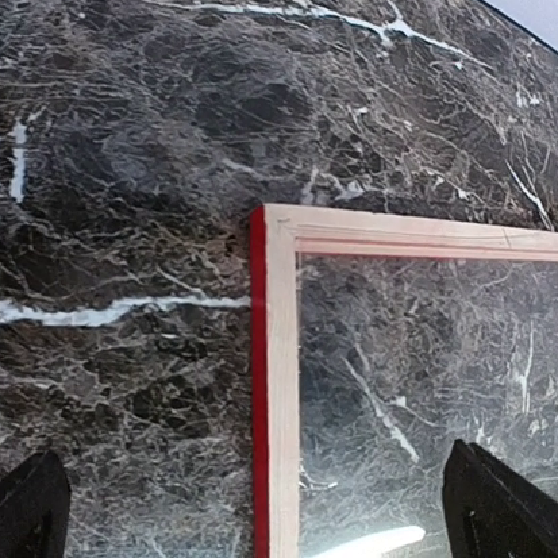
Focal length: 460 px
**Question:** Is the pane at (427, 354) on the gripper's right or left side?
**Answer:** Right

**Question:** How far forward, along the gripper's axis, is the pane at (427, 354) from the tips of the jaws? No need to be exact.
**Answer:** 14 cm

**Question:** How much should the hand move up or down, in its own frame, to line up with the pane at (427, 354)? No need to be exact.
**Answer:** Down 8 cm

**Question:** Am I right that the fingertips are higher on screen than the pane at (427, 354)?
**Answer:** No

